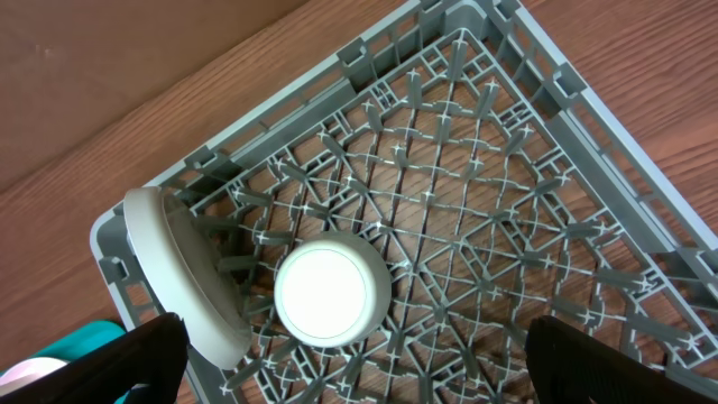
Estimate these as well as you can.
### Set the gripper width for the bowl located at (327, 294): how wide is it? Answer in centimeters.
Around 11.4 centimeters across.

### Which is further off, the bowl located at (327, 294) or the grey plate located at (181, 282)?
The farther one is the bowl.

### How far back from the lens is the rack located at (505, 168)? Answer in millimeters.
Its depth is about 406 millimeters.

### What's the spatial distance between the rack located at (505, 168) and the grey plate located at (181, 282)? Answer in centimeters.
Approximately 34.0 centimeters.

